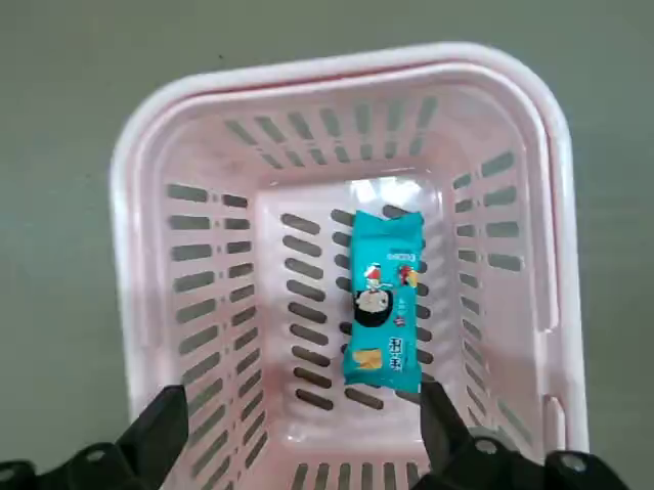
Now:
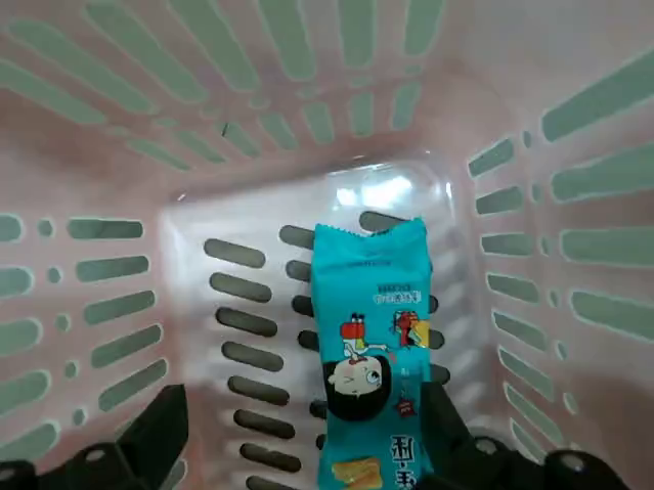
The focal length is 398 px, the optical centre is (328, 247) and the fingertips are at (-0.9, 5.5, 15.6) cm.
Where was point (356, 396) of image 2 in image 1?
[371, 312]
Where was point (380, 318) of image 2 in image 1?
[389, 268]
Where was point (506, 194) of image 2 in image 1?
[467, 202]
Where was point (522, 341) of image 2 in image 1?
[469, 286]
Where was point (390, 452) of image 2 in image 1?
[388, 347]
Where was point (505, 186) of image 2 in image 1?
[466, 197]
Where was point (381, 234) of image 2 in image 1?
[395, 219]
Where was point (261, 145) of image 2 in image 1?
[329, 160]
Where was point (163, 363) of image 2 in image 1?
[253, 286]
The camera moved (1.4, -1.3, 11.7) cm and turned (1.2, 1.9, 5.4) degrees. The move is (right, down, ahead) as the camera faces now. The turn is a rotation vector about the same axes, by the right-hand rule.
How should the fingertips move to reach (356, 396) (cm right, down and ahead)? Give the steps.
In image 1: (371, 312)
Lens distortion: small
With the camera's turn undone = (371, 312) rotated by (-1.2, -1.9, -5.4) degrees = (364, 317)
Disparity in y = 317 - 396 = -79 px
Pixels from centre = 317 - 247 = 70 px
Depth = (focal length * move down - pixels from centre * move ahead) / disparity = (398 * (-1.3) - 70 * 11.7) / (-79) = (-517.4 - 819) / (-79) = -1336.4 / (-79) = 16.9 cm
Right of the camera = (x - centre x) * depth / focal length = (356 - 328) * 16.9 / 398 = 1.2 cm
Down from the camera = (y - centre y) * depth / focal length = (396 - 247) * 16.9 / 398 = 6.3 cm
Offset = (right, down, depth) - fingertips = (1.2, 6.3, 16.9) - (-0.9, 5.5, 15.6) = (2.1, 0.8, 1.3) cm
Between the fingers? maybe
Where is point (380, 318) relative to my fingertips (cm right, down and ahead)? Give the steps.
In image 1: (389, 268)
Lens distortion: small
With the camera's turn undone = (389, 268) rotated by (-1.2, -1.9, -5.4) degrees = (378, 271)
Disparity in y = 271 - 318 = -47 px
Pixels from centre = 271 - 247 = 24 px
Depth = (focal length * move down - pixels from centre * move ahead) / disparity = (398 * (-1.3) - 24 * 11.7) / (-47) = (-517.4 - 280.8) / (-47) = -798.2 / (-47) = 17.0 cm
Right of the camera = (x - centre x) * depth / focal length = (380 - 328) * 17.0 / 398 = 2.2 cm
Down from the camera = (y - centre y) * depth / focal length = (318 - 247) * 17.0 / 398 = 3.0 cm
Offset = (right, down, depth) - fingertips = (2.2, 3.0, 17.0) - (-0.9, 5.5, 15.6) = (3.1, -2.5, 1.4) cm
Between the fingers? no
